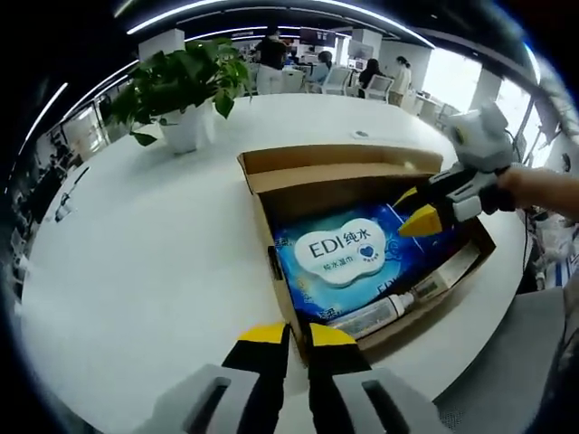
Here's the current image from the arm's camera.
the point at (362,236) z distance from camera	21.5 cm.
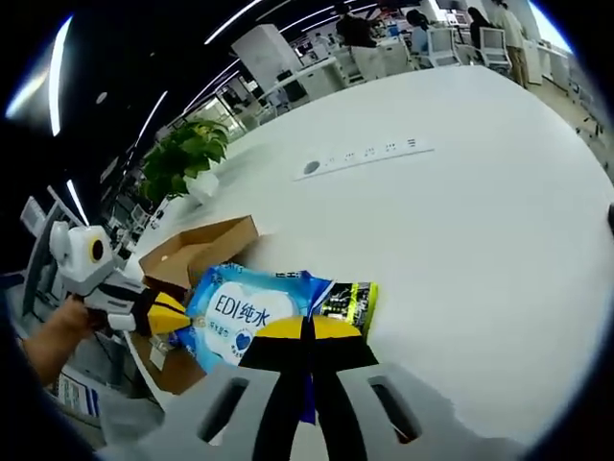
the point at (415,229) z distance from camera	21.7 cm.
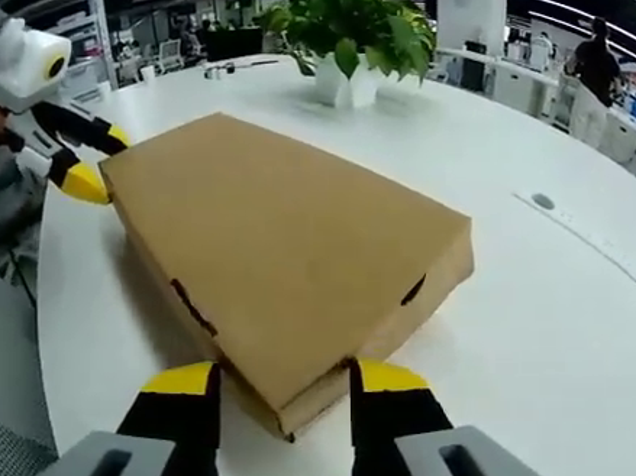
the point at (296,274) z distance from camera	13.5 cm.
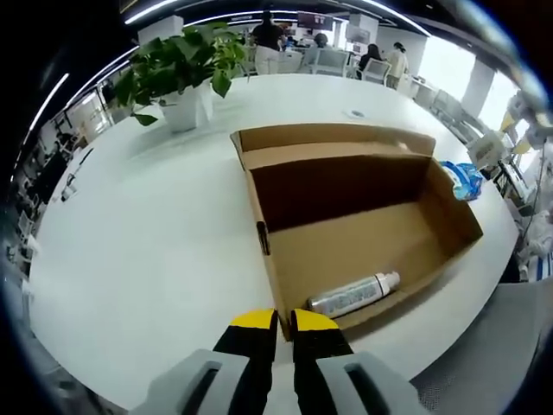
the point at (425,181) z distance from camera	23.8 cm.
